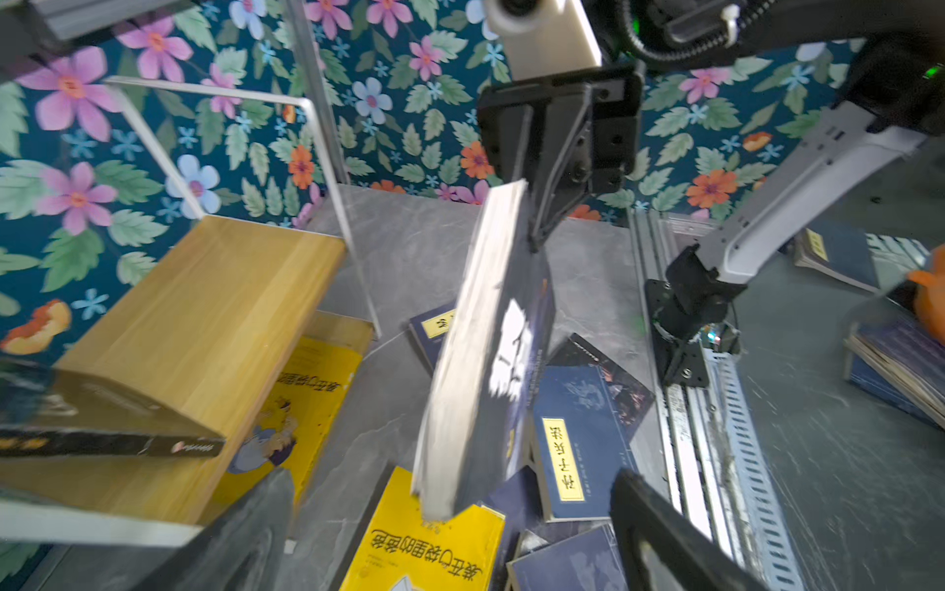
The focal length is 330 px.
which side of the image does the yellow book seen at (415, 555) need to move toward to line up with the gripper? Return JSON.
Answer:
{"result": "right"}
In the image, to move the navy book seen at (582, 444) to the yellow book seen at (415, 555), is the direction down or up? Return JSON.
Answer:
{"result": "down"}
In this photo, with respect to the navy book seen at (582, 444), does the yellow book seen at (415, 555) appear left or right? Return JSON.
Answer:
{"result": "left"}
